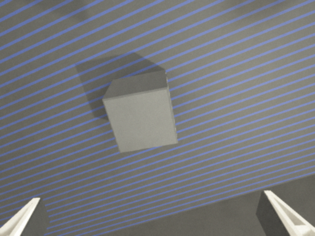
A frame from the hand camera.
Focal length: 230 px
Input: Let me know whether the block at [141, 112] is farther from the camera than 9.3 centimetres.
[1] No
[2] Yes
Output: [2] Yes
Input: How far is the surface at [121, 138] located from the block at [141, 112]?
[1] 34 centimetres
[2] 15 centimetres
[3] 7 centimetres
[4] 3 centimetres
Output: [4] 3 centimetres
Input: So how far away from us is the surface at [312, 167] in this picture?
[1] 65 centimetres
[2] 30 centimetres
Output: [2] 30 centimetres
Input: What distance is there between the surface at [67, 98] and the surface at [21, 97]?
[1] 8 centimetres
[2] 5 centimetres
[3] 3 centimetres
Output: [2] 5 centimetres
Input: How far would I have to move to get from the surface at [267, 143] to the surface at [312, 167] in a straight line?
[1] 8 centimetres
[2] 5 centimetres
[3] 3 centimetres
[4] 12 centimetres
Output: [1] 8 centimetres
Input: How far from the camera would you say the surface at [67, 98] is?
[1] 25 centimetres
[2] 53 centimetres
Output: [1] 25 centimetres
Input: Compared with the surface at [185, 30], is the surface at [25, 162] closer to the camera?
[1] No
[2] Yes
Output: [1] No
